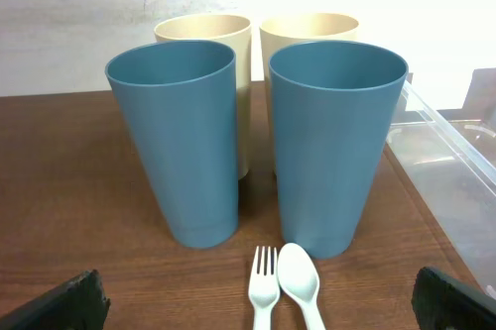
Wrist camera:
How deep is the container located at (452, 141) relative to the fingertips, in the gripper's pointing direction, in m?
0.160
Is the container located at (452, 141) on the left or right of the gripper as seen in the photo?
right
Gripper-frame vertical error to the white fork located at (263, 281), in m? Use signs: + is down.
0.128
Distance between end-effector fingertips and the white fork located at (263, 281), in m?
0.182
